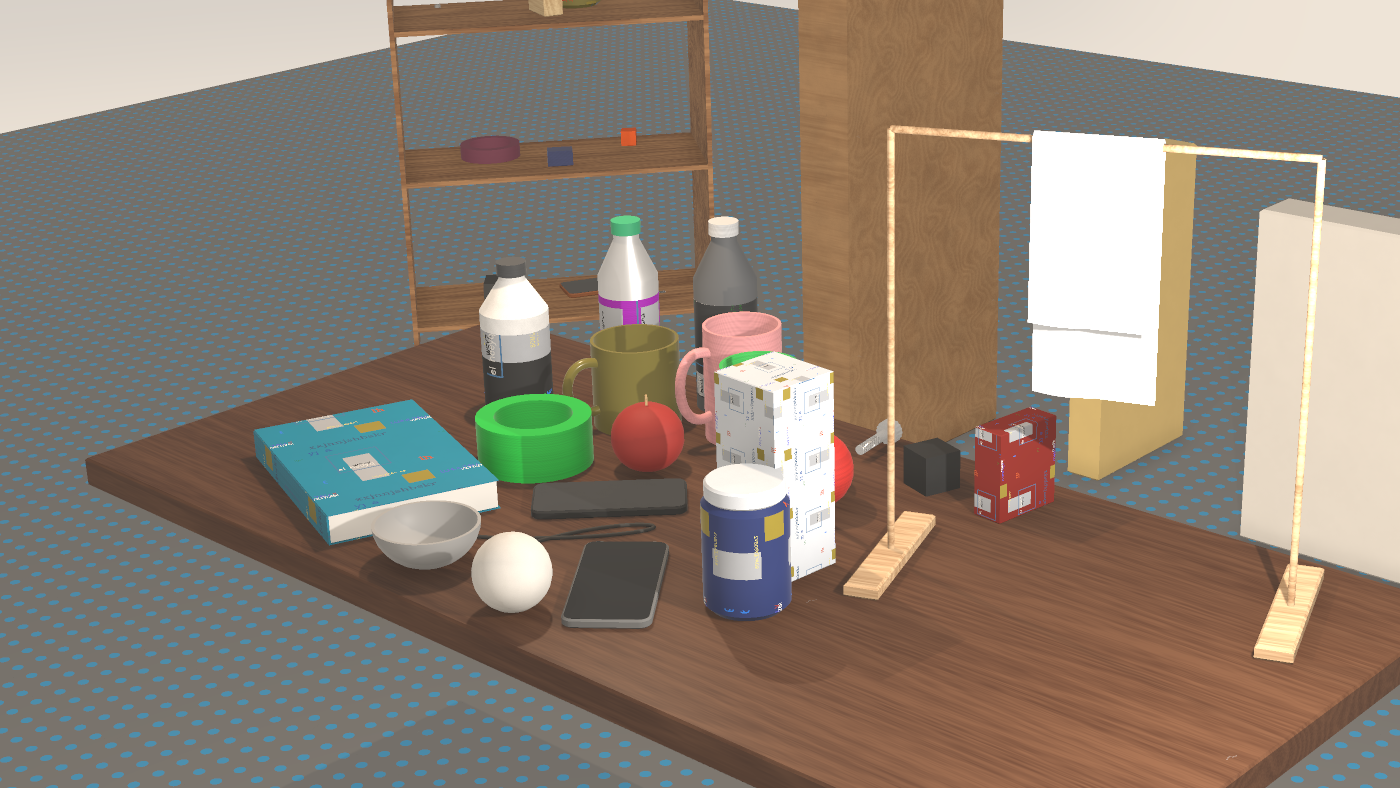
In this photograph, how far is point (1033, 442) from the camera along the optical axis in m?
1.975

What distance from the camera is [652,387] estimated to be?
7.150 ft

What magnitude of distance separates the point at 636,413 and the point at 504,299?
0.675 ft

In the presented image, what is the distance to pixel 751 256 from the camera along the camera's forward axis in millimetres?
5091

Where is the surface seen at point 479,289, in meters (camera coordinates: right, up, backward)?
(-0.402, 0.191, -4.055)

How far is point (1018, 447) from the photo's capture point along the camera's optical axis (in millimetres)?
1963

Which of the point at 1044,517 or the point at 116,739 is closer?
the point at 1044,517

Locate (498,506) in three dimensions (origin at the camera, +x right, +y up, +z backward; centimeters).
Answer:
(-18.5, -10.3, -204.3)

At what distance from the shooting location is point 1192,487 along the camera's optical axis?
377.9 cm

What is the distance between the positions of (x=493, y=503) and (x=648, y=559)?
7.87 inches

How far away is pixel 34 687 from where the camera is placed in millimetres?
3231

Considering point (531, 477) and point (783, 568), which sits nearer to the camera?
point (783, 568)

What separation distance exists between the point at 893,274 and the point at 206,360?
9.718ft

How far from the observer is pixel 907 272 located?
3797 mm

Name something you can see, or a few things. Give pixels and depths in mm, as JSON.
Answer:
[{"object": "mug", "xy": [629, 370], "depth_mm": 2169}, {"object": "ball", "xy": [511, 572], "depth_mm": 1801}]

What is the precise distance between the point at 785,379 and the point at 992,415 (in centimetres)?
230.4

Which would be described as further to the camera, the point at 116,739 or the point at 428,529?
the point at 116,739

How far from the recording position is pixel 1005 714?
5.426 ft
